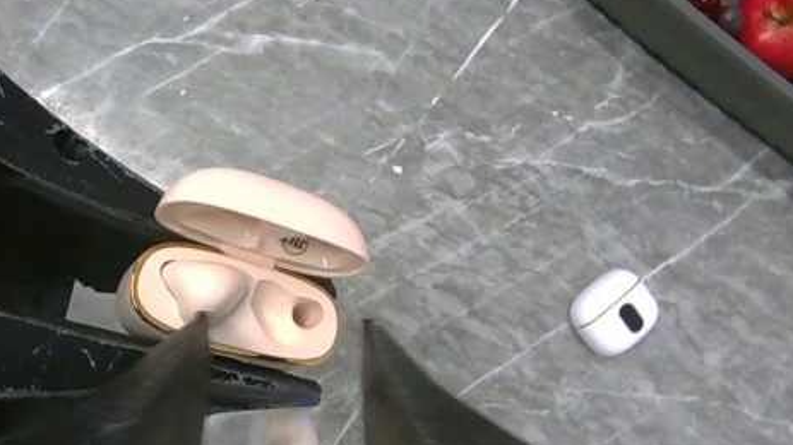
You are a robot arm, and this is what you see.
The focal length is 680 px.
The distance between the lens and the earbud @ (211, 288) is 150 mm.
In the photo, the earbud @ (211, 288) is found to the left of the gripper.
Lining my fingers up with the cream charging case @ (264, 235) takes a sideways move of 5 mm left.
